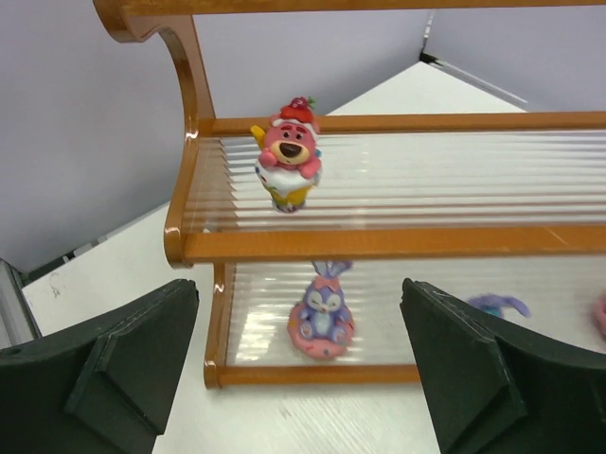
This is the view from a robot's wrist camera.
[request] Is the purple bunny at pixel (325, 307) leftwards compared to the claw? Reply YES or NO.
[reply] NO
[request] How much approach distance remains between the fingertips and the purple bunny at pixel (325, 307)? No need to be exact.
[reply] 8 cm
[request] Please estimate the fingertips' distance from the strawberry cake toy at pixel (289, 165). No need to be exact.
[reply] 8 cm
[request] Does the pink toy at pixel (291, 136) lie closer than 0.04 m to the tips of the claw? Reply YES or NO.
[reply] NO
